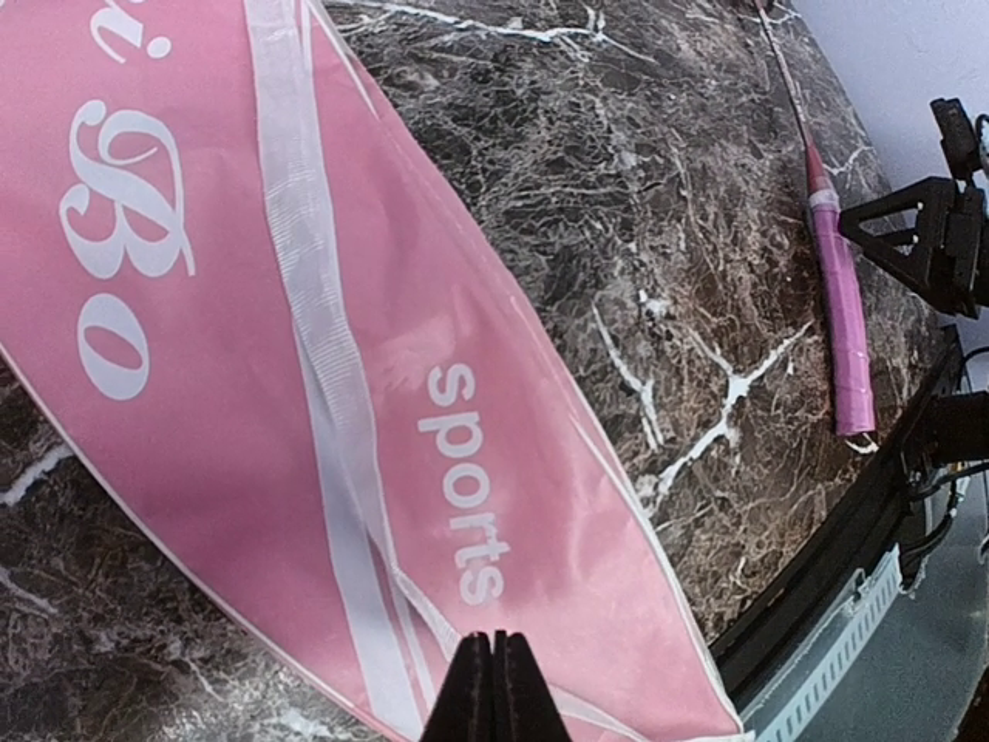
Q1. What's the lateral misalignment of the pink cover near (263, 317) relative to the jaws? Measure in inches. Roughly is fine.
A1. left by 3 in

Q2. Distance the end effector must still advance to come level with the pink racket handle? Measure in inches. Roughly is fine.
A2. 8 in

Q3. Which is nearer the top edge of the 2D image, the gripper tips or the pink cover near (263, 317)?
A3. the pink cover near (263, 317)

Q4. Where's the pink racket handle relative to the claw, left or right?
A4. right

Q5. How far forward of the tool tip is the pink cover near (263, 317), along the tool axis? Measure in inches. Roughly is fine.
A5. 3 in

